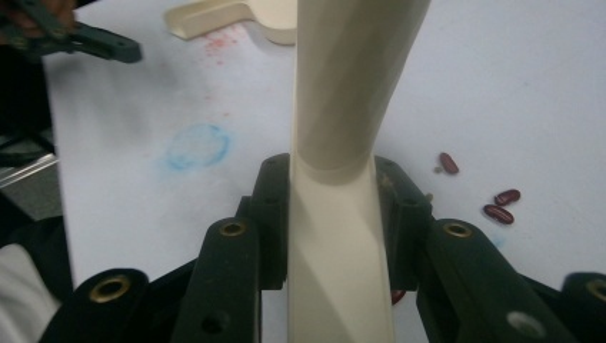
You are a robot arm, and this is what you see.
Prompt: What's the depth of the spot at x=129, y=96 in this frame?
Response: 28.4 cm

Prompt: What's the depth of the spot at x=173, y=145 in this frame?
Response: 24.5 cm

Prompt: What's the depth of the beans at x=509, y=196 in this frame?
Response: 18.7 cm

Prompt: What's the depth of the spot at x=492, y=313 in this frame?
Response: 5.0 cm

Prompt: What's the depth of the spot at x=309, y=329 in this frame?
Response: 7.0 cm

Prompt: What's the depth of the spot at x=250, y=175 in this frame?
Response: 22.1 cm

